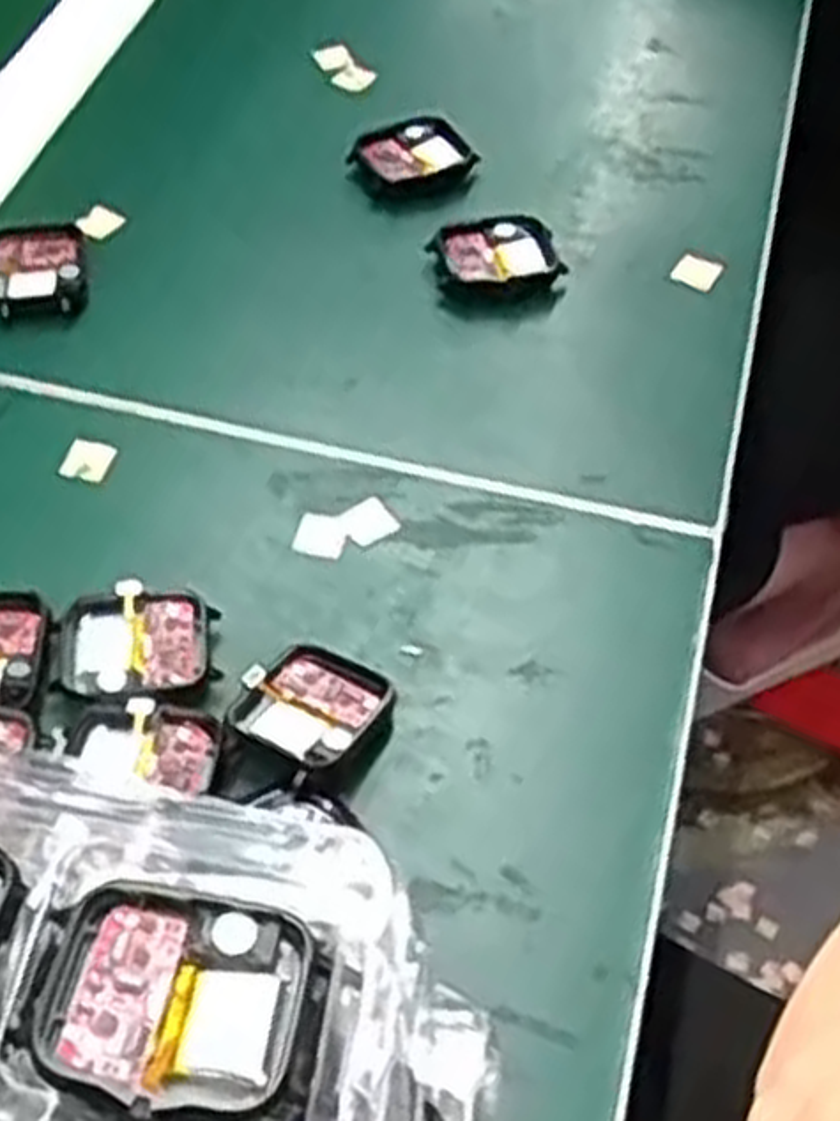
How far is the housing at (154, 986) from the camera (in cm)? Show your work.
Opposite edges: (32, 1000), (307, 1000)
Actual size ≈ 4.6 cm
Size in pixels = 307 − 32 = 275 px
Focal length ≈ 1360 px
Depth = focal length × actual size / size in pixels = 1360 × 4.6 / 275 = 22.7 cm
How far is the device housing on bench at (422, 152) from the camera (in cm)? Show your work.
Opposite edges: (359, 176), (468, 142)
Actual size ≈ 4.6 cm
Size in pixels = √((468 − 359)² + (176 − 142)²) = 114 px
Depth = focal length × actual size / size in pixels = 1360 × 4.6 / 114 = 54.9 cm
